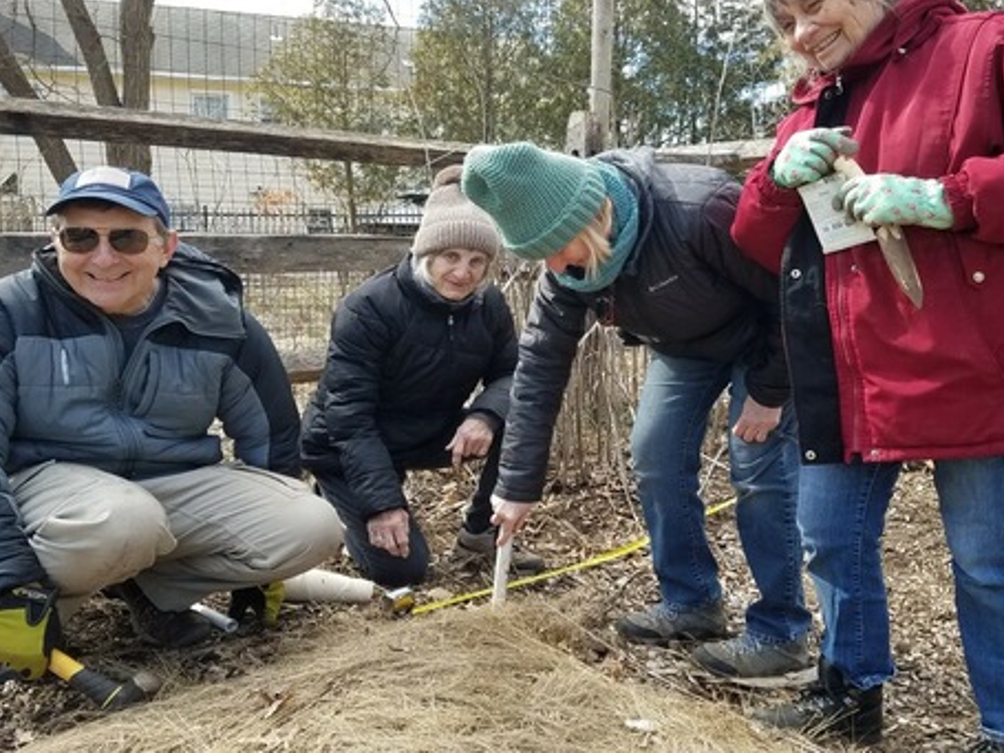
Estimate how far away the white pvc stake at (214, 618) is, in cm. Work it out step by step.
Edges: (192, 604), (237, 630)
Physical size ~ 13.1 cm
Size in pixels = sqrt((237 - 192)**2 + (630 - 604)**2) = 52 px
Focal length ~ 1020 px
Depth = focal length * physical size / size in pixels = 1020 * 13.1 / 52 = 257.0 cm
